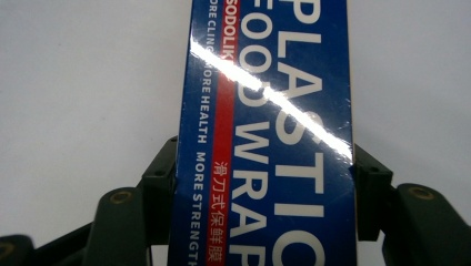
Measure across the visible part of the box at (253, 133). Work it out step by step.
Real size ≈ 4.5 cm
Endpoints: (180, 133), (351, 133)
Size in the image = 351 − 180 = 171 px
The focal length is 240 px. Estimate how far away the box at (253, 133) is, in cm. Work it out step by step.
Depth = focal length × real size / size in the image = 240 × 4.5 / 171 = 6.3 cm
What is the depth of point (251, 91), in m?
0.065
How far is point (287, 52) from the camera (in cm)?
6.7
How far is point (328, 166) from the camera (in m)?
0.061
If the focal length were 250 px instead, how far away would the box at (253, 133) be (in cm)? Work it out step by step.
Depth = focal length × real size / size in the image = 250 × 4.5 / 171 = 6.6 cm
